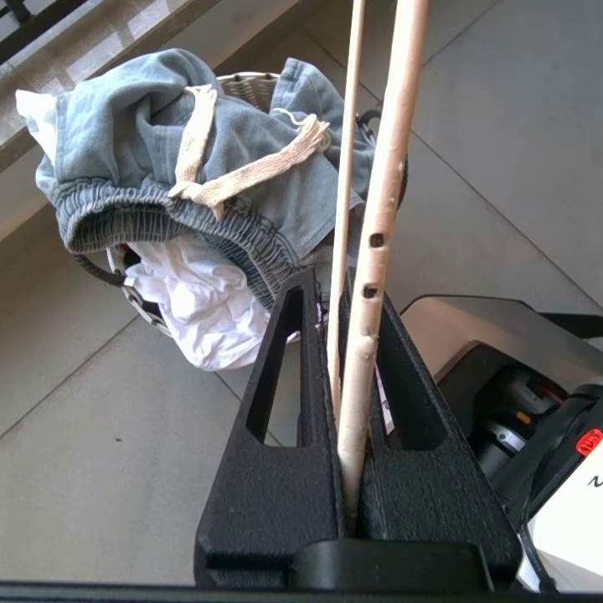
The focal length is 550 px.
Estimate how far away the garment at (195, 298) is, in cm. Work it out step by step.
Actual size ≈ 11.0 cm
Opposite edges: (166, 322), (236, 266)
Apparent size = √((236 − 166)² + (322 − 266)²) = 90 px
Depth = focal length × actual size / apparent size = 550 × 11.0 / 90 = 67.2 cm
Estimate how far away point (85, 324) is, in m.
1.02
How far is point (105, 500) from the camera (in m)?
0.96
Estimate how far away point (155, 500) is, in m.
0.96
